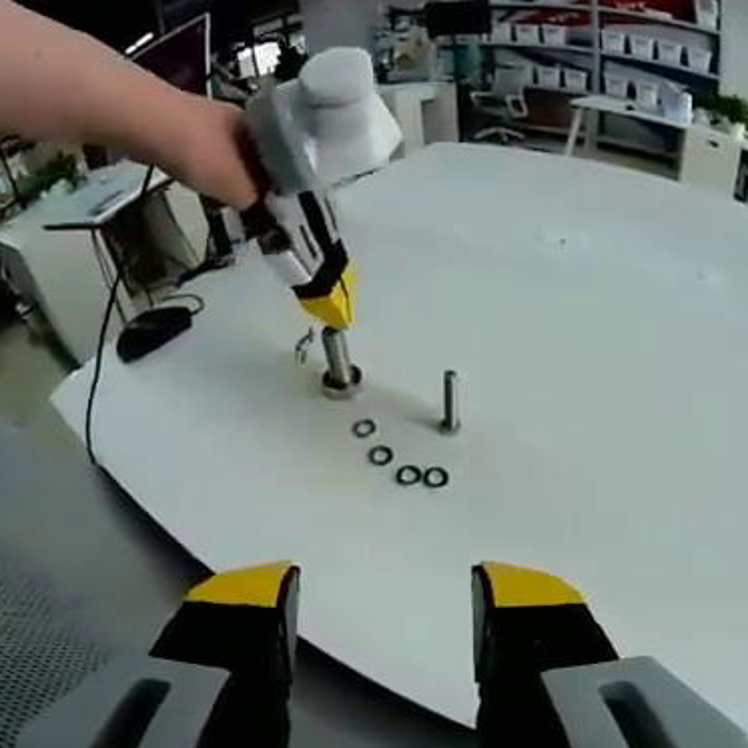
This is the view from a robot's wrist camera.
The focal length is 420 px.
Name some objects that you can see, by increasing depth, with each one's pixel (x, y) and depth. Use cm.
black computer mouse: [145, 333], 49.4 cm
white chair: [504, 101], 402.0 cm

